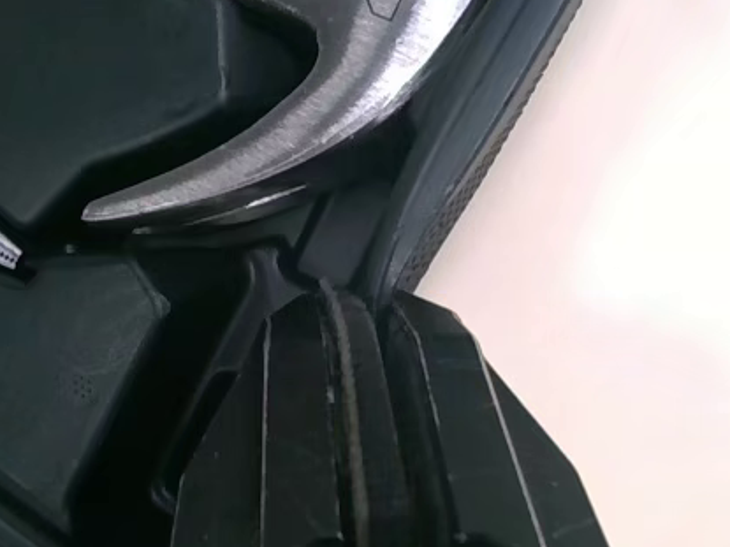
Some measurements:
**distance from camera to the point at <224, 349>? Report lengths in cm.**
Along the camera's viewing axis, the point at <224, 349> is 10.8 centimeters out.

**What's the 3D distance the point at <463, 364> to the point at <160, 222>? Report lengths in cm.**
The distance of the point at <463, 364> from the point at <160, 222> is about 5.1 centimeters.

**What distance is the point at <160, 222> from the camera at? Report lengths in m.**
The camera is separated from the point at <160, 222> by 0.100 meters.

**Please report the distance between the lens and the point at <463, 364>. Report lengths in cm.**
Looking through the camera, the point at <463, 364> is about 7.3 centimeters away.

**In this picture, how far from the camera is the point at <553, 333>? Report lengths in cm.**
The estimated depth of the point at <553, 333> from the camera is 12.4 centimeters.

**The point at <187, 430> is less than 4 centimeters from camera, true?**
no

